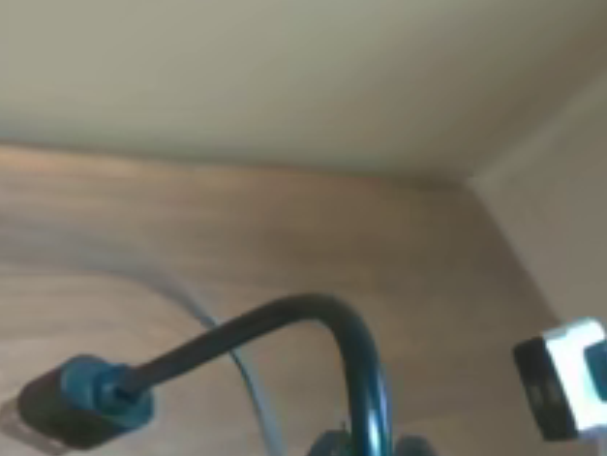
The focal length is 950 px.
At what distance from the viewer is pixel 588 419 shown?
1.116 ft

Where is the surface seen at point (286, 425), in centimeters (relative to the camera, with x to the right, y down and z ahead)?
(-1.0, 13.0, 64.2)

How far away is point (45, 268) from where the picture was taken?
1.891ft

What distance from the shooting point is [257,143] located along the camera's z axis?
791 mm

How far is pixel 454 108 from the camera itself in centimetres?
92.6

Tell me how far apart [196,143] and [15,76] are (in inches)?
7.55

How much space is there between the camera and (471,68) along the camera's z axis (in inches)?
34.04

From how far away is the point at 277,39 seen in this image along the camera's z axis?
672 mm

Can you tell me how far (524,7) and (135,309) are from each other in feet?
1.433

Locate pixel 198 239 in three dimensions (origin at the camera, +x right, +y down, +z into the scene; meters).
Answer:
(-0.074, 0.007, 0.695)

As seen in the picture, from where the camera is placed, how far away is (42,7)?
53.7cm

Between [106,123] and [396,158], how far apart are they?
1.245ft

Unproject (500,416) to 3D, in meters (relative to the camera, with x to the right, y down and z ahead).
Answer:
(0.177, 0.166, 0.842)

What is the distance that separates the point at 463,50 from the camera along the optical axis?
32.61 inches

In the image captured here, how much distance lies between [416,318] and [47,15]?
17.30 inches

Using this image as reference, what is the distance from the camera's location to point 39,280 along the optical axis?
56.8cm

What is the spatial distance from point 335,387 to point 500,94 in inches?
15.67
